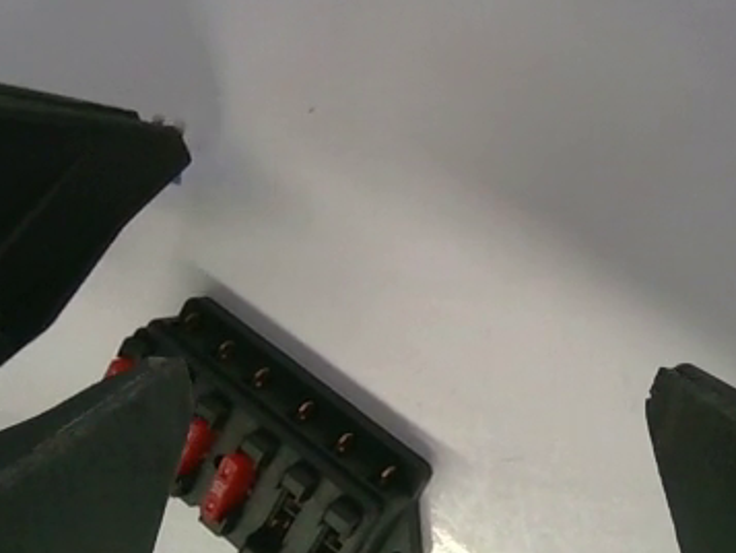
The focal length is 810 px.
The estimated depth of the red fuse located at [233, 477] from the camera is 21.3 centimetres.
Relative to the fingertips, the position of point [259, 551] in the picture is lower.
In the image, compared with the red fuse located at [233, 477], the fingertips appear higher.
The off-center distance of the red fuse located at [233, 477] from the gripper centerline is 4.7 centimetres to the left.
